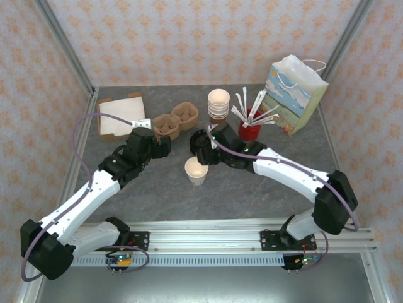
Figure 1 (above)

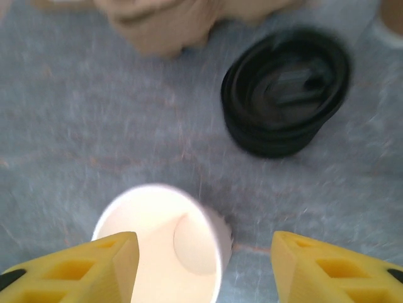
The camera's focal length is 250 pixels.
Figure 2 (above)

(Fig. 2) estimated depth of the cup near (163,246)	24.1 centimetres
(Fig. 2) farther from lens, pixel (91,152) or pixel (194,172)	pixel (91,152)
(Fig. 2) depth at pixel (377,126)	22.3 centimetres
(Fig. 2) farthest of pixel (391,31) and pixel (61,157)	pixel (61,157)
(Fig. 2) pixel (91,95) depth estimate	33.6 centimetres
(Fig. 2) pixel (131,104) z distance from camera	31.3 centimetres
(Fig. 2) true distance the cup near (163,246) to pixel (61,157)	19.3 centimetres
